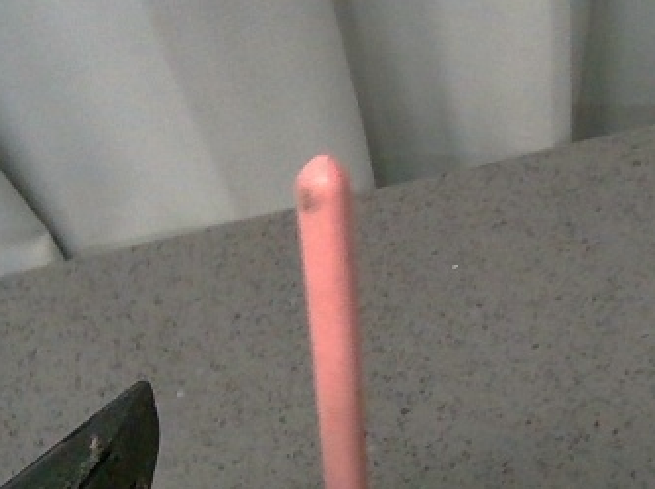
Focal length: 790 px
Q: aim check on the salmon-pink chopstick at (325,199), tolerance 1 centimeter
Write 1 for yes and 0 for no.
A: 0
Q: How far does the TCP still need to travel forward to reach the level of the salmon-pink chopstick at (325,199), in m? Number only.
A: 0.023
